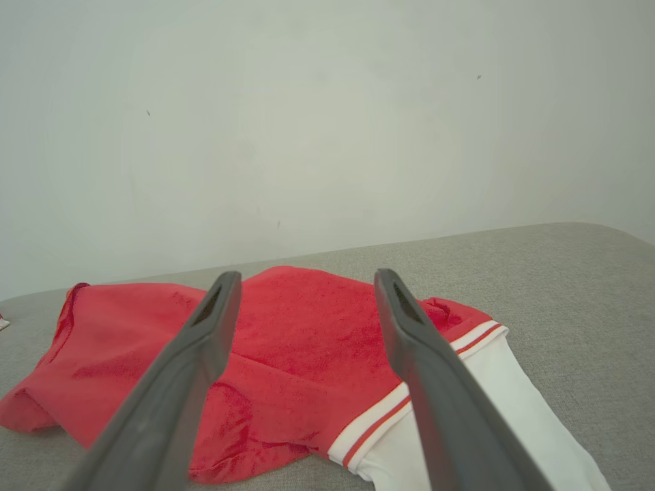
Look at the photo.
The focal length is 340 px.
> What's the depth of the surface at column 335, row 355 in this frame?
~23.8 cm
> Which is further into the scene, the surface at column 136, row 243 or the surface at column 649, row 76?
the surface at column 136, row 243
> I want to know how far the surface at column 147, row 45 is from the surface at column 568, row 389.
~73.1 cm
> Which is the more faraway one, the surface at column 568, row 389 or the surface at column 89, row 149?
the surface at column 89, row 149
> Give me the range from the camera to the surface at column 305, row 218.
~66.6 cm
> What distance is the surface at column 147, row 45 from the camera at?
~57.5 cm
> Tell me the distance between the surface at column 335, row 355 and the surface at column 649, row 76.
~70.0 cm
> Can you measure the surface at column 136, row 243 to the surface at column 89, row 149?
~20.0 cm
